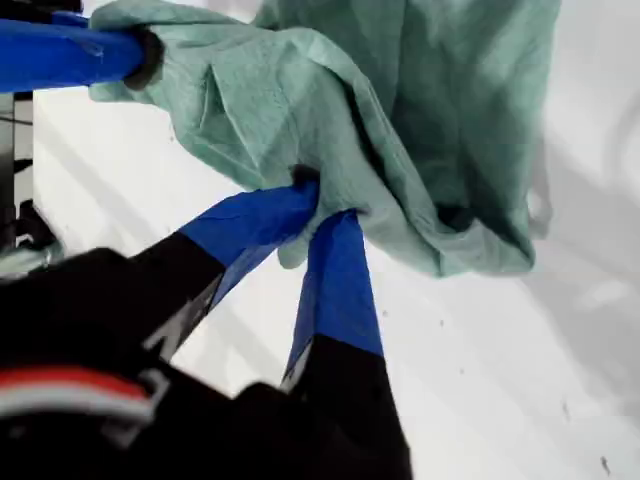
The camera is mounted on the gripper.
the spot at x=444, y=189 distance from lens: 19.4 cm
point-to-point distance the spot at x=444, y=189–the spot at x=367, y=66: 5.6 cm
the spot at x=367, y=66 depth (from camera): 19.0 cm
